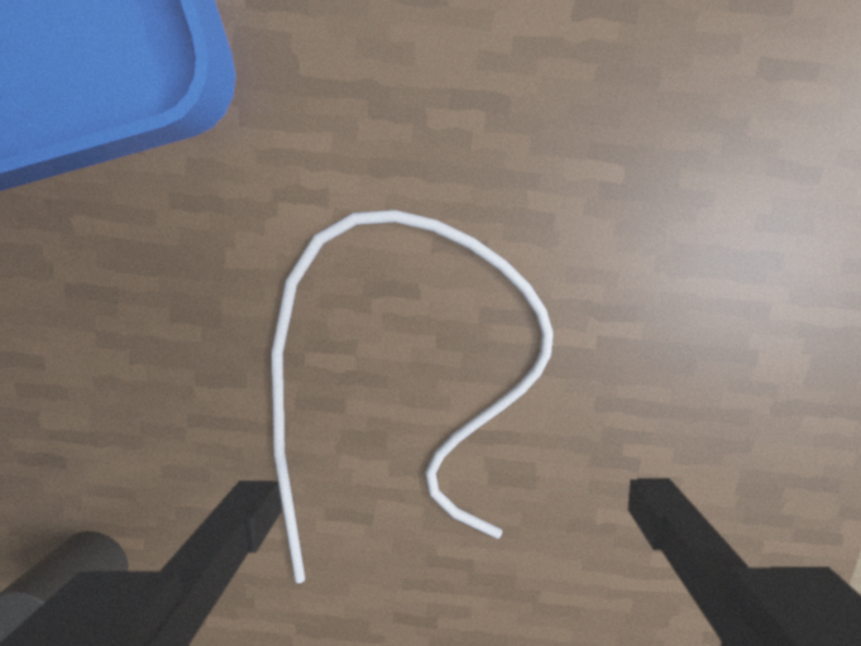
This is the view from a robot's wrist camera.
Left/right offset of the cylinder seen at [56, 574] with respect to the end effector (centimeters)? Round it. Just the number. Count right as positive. -22
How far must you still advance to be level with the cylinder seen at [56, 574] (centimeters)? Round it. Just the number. 10
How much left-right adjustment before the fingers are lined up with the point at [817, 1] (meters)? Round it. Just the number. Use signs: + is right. 0.17
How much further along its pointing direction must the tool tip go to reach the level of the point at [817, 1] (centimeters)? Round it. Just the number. 11
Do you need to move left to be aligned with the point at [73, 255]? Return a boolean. True
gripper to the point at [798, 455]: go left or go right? right
